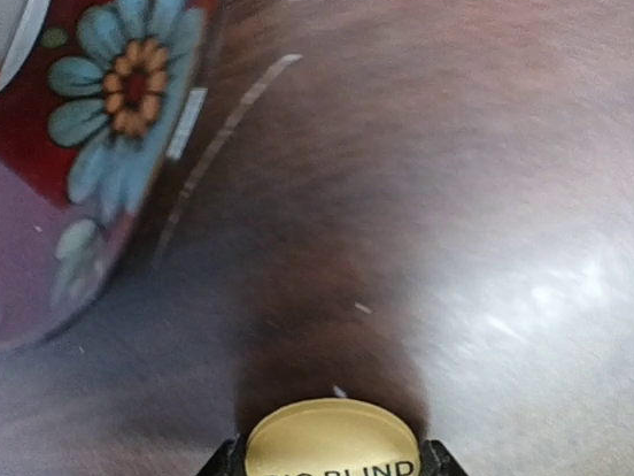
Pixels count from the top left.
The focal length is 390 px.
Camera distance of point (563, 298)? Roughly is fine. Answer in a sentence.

Its depth is about 3 inches.

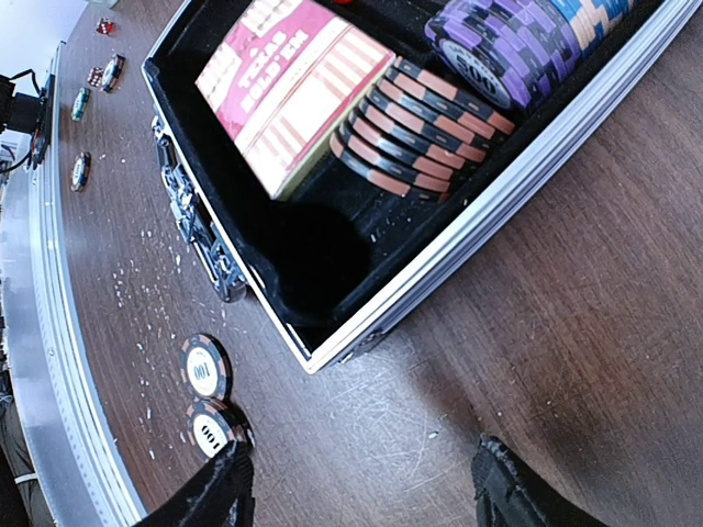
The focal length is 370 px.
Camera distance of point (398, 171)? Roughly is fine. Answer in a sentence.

Its depth is about 3 inches.

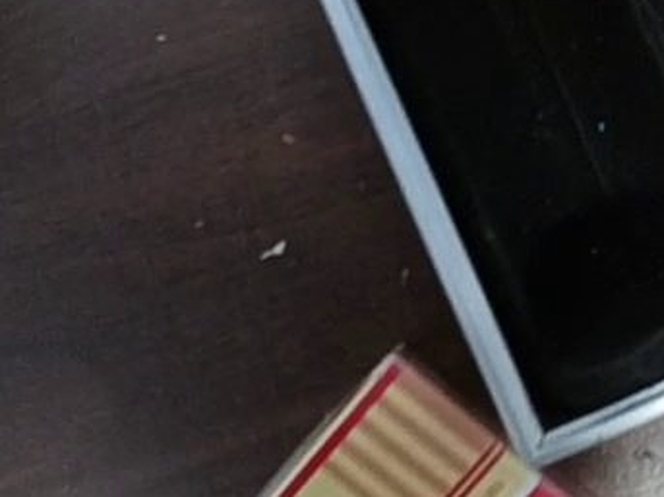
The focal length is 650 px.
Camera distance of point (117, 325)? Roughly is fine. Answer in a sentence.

Its depth is about 6 inches.

